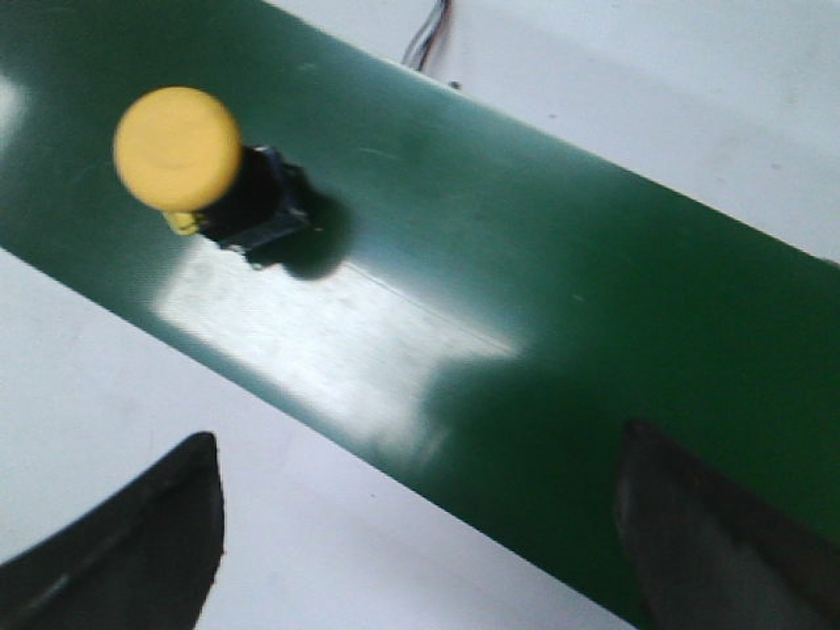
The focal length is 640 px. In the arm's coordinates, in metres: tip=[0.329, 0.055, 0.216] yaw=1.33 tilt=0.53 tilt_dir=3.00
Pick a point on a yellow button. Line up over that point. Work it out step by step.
Yellow button: pixel (176, 138)
Spot straight below the gripper: (450, 442)
Gap right in the picture ≈ -0.059 m
Gap up in the picture ≈ 0.076 m
Picture right, in the arm's axes = (cos(yaw), sin(yaw)) = (cos(1.33), sin(1.33)) = (0.238, 0.971)
Picture up, in the arm's axes = (-sin(yaw), cos(yaw)) = (-0.971, 0.238)
Move = gap right * picture right + gap up * picture up = -0.059 * (0.238, 0.971) + 0.076 * (-0.971, 0.238) = (-0.088, -0.039) m
Target = tip + move = (0.329, 0.055) + (-0.088, -0.039) = (0.241, 0.016) m
Distance to move = sqrt((-0.088)^2 + (-0.039)^2) = 0.096 m
Lined up already (within 0.02 m)? 0.096 >= 0.02, so no
